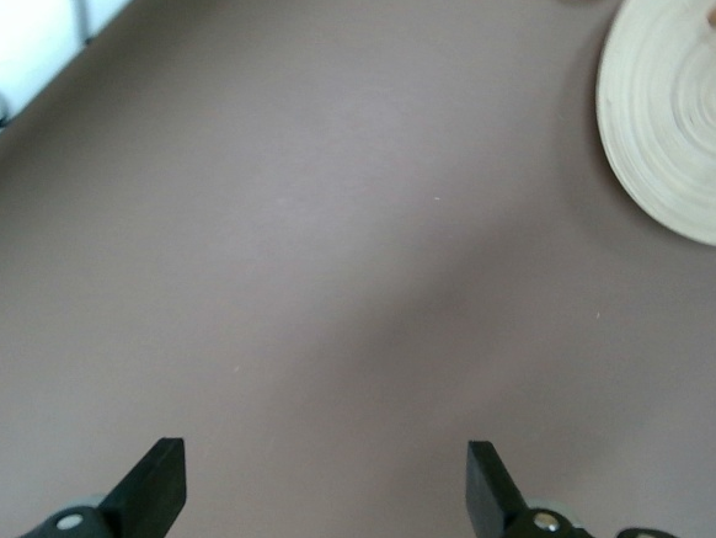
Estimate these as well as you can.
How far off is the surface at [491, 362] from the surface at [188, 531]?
394 mm
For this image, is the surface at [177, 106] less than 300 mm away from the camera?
nope
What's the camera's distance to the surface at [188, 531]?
543 mm
